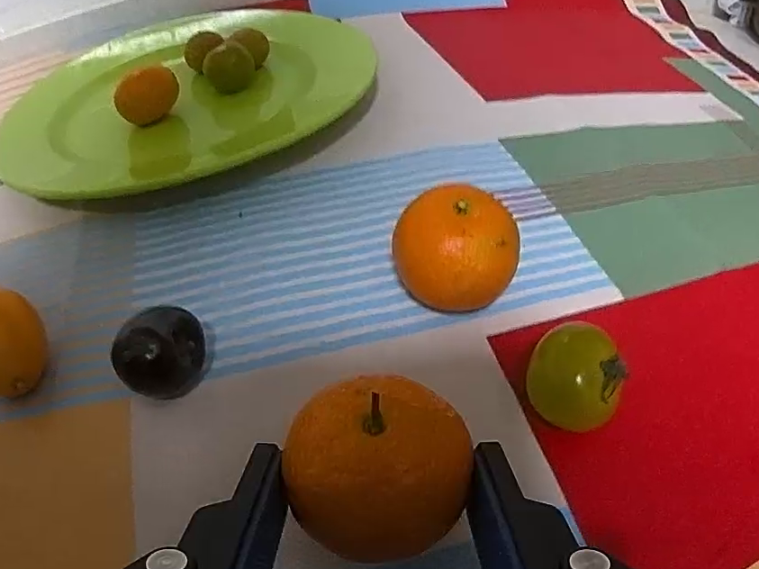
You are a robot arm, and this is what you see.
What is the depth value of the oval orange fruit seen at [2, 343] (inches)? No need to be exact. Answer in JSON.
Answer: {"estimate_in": 6}
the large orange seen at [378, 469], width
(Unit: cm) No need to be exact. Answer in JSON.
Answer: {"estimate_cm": 4}
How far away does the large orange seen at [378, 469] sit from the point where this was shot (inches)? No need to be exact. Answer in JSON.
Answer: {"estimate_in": 4}
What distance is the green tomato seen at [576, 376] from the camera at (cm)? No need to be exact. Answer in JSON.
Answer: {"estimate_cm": 14}
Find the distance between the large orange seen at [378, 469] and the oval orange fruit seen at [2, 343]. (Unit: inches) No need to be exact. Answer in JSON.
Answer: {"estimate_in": 5}
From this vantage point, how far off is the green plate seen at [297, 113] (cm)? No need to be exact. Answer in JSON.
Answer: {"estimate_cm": 25}
